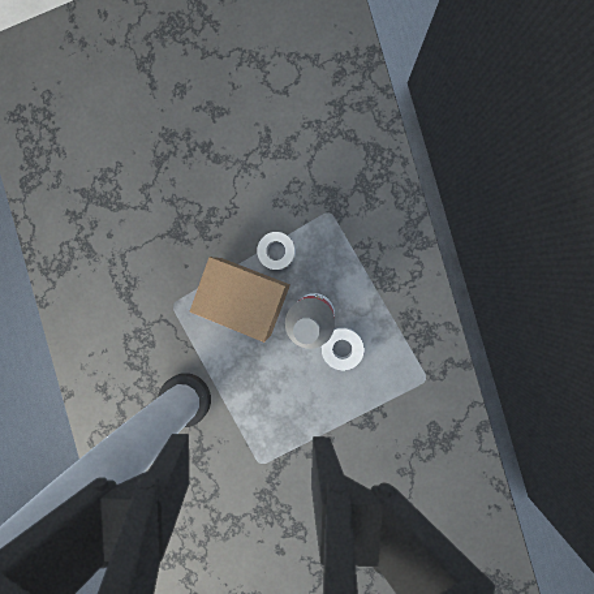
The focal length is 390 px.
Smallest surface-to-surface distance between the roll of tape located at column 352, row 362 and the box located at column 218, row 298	84 mm
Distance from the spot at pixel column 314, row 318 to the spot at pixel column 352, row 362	194 mm
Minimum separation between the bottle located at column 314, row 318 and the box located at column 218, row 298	22 mm
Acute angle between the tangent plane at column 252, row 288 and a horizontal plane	0°
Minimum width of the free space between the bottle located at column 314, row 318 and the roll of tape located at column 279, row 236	57 mm
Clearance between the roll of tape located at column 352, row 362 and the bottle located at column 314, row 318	7 mm
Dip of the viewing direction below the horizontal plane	83°
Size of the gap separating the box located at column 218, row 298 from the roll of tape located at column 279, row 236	13 mm
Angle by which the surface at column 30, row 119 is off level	0°
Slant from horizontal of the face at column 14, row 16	89°
